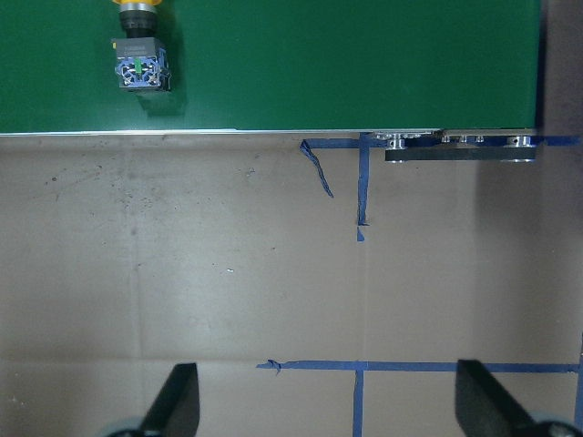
what depth is the point at [501, 242] at
I need it in meters.

Depth: 0.436 meters.

closer to camera: the point at [23, 367] or the point at [284, 68]?

The point at [284, 68].

I'm wondering how far the point at [501, 242] is from the point at [383, 332]. I need it in meters.

Somewhere around 0.154 meters.

What distance separates the point at [383, 332] from the camera? I need it in meters.

Looks like 0.455 meters.

How far away does the point at [284, 377] sit from the point where this was shot? I need it in meters.

Around 0.468 meters.

Between the point at [518, 45] and the point at [289, 289], which is further from where the shot was taken?

That's the point at [289, 289].

Please determine how far apart the point at [23, 367] and the point at [289, 289] are. I need it in meters.

0.318 meters or so.

Now find how far the point at [284, 68] is from the point at [518, 45]. I need it in meters.

The distance is about 0.194 meters.

